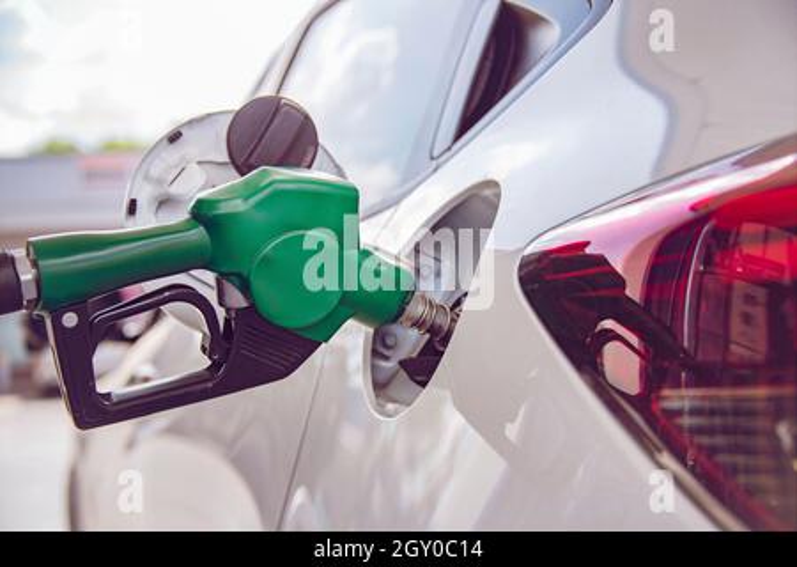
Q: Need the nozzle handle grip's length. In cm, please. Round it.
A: around 11cm
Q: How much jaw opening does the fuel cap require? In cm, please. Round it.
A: around 7cm
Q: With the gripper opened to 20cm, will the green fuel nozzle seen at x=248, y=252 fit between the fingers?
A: yes
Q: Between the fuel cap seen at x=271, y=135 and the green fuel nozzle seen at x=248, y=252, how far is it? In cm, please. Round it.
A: around 15cm
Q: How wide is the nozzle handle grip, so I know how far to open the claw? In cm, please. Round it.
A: around 4cm
